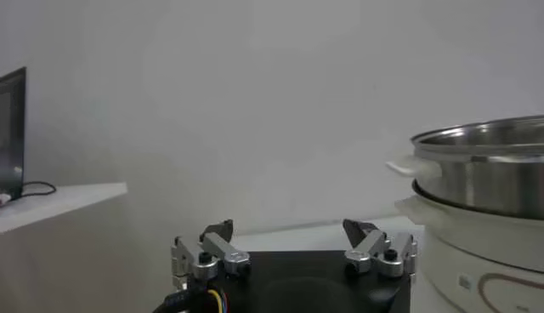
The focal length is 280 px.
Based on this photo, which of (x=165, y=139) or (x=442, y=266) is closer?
(x=442, y=266)

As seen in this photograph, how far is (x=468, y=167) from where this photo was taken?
0.977 ft

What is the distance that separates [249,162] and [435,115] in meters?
0.473

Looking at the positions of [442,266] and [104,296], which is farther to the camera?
[104,296]

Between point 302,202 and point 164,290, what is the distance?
0.478m

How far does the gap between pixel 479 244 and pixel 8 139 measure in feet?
2.767

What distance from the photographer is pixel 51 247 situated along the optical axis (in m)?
0.817

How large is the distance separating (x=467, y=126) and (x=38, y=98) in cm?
102.2

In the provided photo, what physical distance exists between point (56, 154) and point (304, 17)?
765 millimetres

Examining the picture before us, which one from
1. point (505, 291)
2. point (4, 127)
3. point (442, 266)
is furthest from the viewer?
point (4, 127)

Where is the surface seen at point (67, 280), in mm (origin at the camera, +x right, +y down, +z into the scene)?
(-620, 362, 827)

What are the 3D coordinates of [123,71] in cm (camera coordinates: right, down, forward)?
(-39.5, -22.8, 72.4)

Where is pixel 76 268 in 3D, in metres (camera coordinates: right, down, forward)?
(-0.586, 0.323, 0.819)

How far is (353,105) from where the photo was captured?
0.686 meters

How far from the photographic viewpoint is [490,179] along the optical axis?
28.2 centimetres

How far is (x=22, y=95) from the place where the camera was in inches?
23.36

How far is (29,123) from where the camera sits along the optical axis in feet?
2.521

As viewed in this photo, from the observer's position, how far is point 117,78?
72.9cm

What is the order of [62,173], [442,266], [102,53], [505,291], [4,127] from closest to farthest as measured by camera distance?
1. [505,291]
2. [442,266]
3. [4,127]
4. [102,53]
5. [62,173]

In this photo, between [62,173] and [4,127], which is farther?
[62,173]

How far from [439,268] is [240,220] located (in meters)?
0.487

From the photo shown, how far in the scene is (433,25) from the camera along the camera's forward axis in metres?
0.646

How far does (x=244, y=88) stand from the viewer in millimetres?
703
